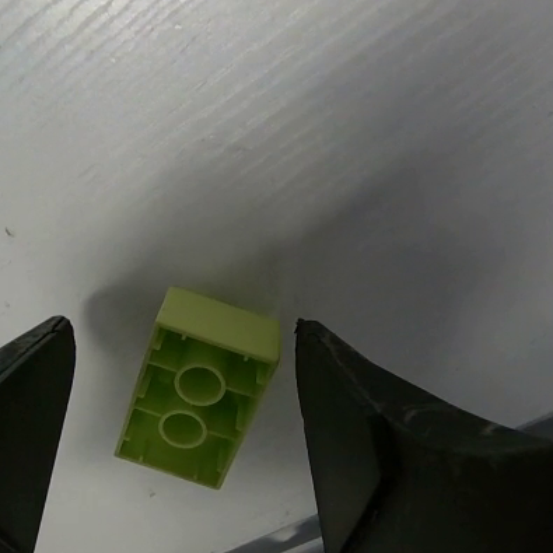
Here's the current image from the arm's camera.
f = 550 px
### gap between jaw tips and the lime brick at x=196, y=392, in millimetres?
about 17 mm

